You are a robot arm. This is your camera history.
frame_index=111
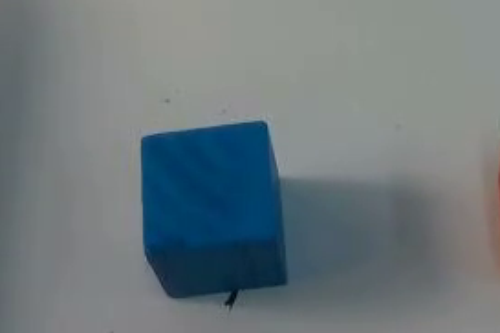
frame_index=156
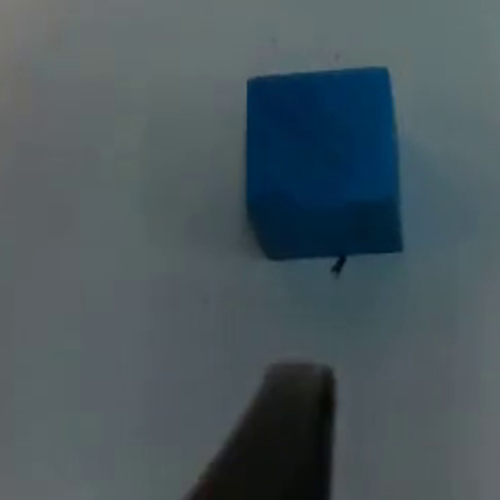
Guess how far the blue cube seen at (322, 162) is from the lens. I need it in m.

about 0.404 m

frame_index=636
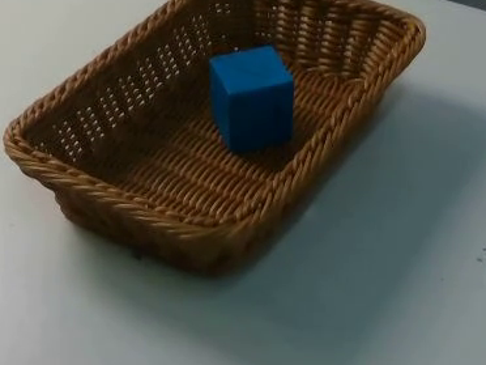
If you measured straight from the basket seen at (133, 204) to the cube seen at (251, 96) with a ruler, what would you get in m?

about 0.137 m

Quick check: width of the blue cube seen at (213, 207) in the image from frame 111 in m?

about 0.049 m

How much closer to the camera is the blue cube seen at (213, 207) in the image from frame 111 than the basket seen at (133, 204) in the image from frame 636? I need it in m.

0.072 m

